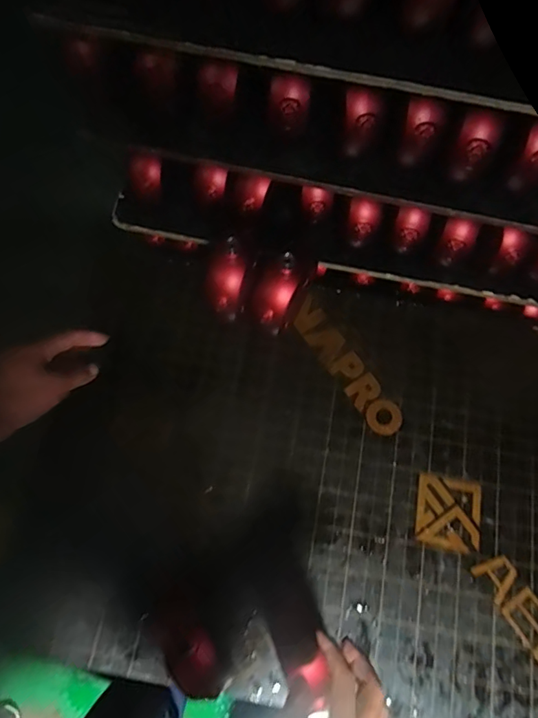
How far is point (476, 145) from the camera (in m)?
0.61
